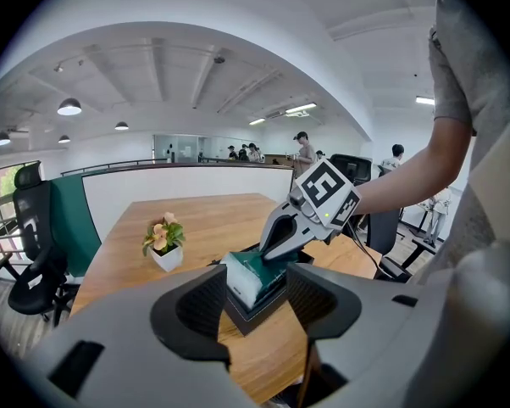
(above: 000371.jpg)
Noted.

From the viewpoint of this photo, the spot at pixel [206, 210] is 0.7 meters away.
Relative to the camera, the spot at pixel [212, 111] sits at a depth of 4.7 meters.
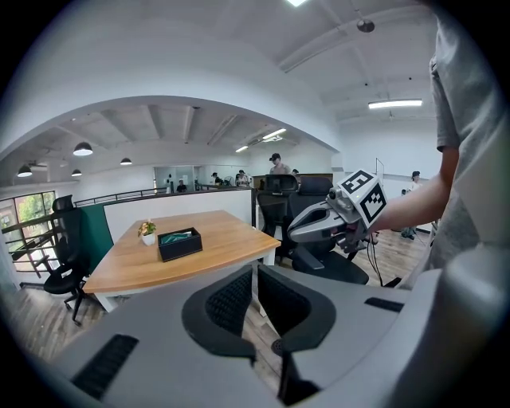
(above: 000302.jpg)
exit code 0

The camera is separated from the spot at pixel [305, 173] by 4.6 meters.
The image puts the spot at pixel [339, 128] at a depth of 3.1 meters.
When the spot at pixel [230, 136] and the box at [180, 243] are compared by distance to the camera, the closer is the box at [180, 243].
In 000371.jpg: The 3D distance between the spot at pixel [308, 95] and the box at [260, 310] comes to 4.6 meters.
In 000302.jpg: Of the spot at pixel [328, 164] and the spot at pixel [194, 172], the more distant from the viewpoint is the spot at pixel [194, 172].
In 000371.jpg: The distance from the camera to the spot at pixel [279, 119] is 5.0 meters.
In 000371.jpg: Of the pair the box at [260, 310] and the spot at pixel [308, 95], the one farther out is the spot at pixel [308, 95].
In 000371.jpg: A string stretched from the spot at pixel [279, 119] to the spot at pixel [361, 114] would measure 3.7 meters.
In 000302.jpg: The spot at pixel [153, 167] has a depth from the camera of 4.5 meters.
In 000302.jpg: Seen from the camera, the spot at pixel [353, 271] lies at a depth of 0.7 meters.
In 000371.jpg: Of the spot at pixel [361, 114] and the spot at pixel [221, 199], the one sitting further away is the spot at pixel [361, 114].
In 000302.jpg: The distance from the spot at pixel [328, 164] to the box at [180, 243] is 4.7 meters.
